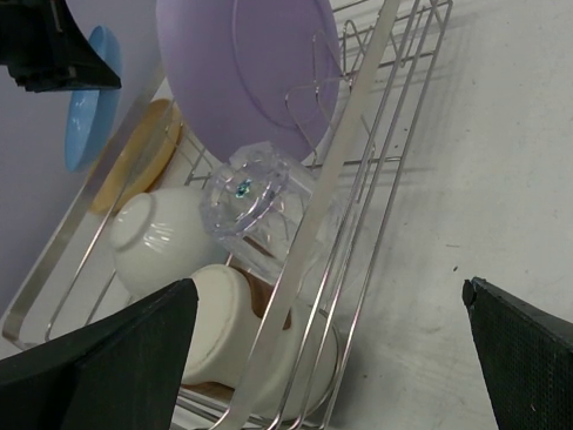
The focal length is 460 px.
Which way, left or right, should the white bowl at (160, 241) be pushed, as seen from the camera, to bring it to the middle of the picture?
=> Right.
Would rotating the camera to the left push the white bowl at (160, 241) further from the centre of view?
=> No.
